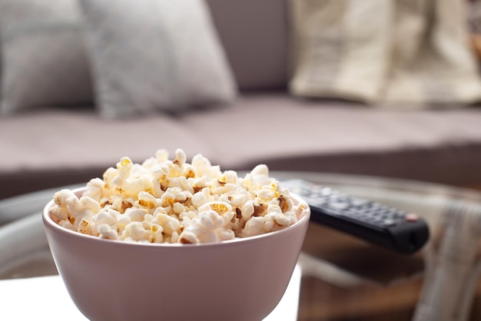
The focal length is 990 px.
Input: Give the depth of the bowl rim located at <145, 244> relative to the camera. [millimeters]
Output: ~514 millimeters
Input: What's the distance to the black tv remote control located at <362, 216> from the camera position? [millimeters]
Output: ~746 millimeters
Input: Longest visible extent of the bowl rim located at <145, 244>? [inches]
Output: ~5.8 inches
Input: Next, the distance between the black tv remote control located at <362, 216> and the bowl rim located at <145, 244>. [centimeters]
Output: ~27.0 centimeters
